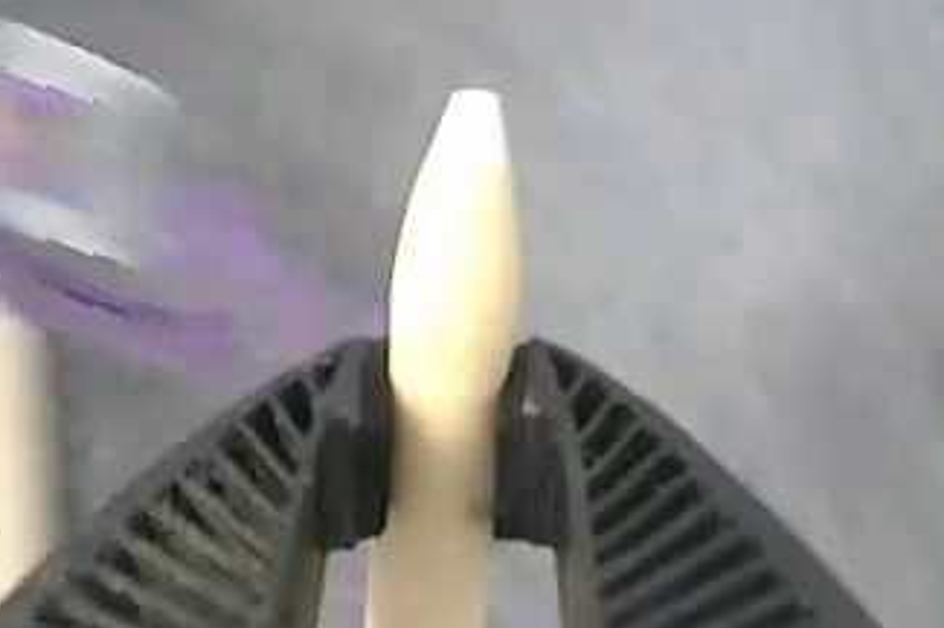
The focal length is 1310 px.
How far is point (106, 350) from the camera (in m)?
0.25
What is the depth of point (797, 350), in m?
0.24
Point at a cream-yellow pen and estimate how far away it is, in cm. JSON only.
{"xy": [448, 234], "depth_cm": 12.7}
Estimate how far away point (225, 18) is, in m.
0.28
